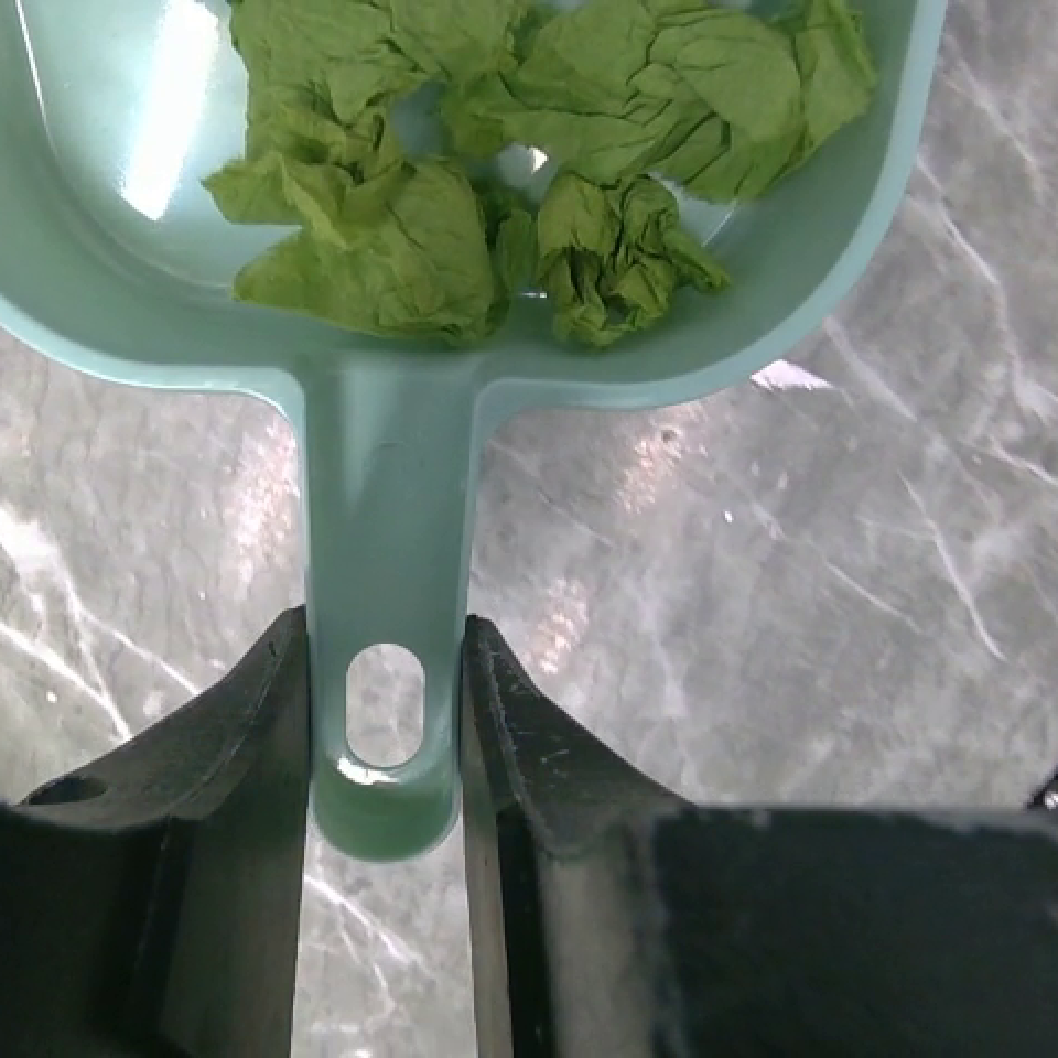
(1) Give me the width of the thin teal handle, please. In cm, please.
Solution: 2.4cm.
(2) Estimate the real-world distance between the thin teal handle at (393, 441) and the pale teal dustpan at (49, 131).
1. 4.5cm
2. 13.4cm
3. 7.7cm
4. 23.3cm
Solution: 3
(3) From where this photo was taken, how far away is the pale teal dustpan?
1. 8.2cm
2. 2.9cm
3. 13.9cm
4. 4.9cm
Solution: 3
